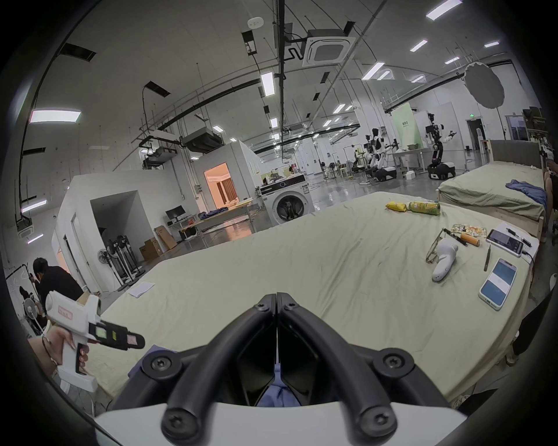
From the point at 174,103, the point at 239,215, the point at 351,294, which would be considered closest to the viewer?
the point at 351,294

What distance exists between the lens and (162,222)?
4916 mm

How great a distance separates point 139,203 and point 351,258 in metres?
6.133

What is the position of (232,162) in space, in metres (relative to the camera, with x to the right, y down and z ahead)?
(-1.993, -2.559, 6.491)

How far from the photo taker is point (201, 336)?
0.351m

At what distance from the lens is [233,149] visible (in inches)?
251.01

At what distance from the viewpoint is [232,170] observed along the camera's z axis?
6569mm

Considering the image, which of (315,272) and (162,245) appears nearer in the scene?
(315,272)

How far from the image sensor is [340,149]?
7.129 m

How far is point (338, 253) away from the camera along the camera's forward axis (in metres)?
0.549

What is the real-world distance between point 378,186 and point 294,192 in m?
3.014

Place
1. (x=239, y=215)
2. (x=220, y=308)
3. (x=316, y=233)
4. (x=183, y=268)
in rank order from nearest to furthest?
(x=220, y=308) < (x=316, y=233) < (x=183, y=268) < (x=239, y=215)

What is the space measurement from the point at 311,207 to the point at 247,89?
6.936 m

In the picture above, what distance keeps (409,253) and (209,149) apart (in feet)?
23.701

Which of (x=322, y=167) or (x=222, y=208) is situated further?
(x=322, y=167)

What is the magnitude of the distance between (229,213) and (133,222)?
508.4 centimetres

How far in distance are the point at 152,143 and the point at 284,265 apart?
6.862 m

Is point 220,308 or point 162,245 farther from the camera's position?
point 162,245

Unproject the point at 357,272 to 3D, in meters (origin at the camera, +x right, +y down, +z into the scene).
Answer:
(0.219, 0.137, 0.417)

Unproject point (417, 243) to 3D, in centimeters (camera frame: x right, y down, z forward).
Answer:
(44.1, 6.3, 40.5)

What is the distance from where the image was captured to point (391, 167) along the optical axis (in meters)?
3.897

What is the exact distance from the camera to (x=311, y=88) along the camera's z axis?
259.83 inches

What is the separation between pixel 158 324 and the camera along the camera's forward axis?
1.367 feet
